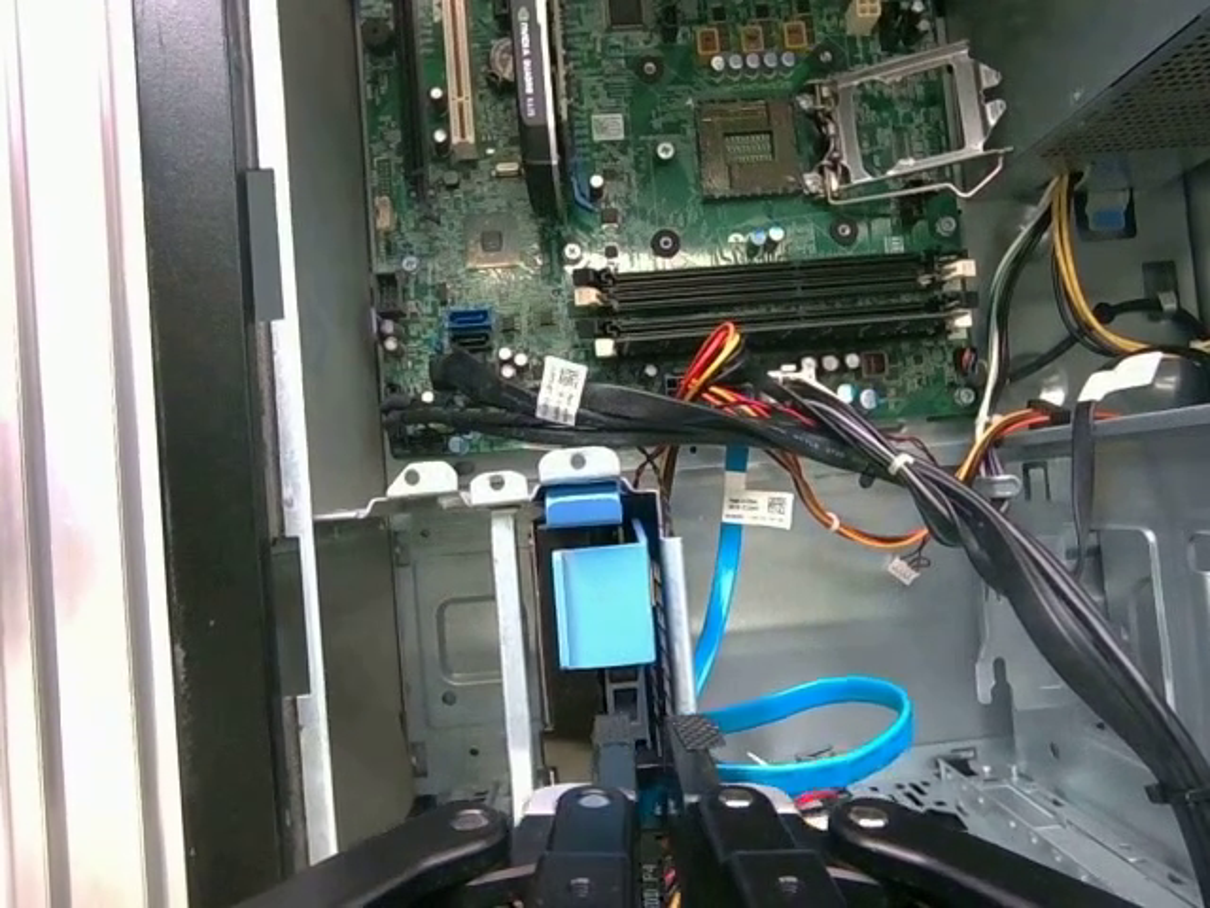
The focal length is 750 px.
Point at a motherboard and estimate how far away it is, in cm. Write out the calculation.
Location: (607, 178)
Endpoints: (371, 210), (959, 210)
Span in the image = 959 - 371 = 588 px
Physical span ≈ 24.4 cm
Distance from the camera = focal length * physical span / span in the image = 750 * 24.4 / 588 = 31.1 cm
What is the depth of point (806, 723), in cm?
31.9
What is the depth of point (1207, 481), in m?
0.200
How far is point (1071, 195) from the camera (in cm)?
30.0
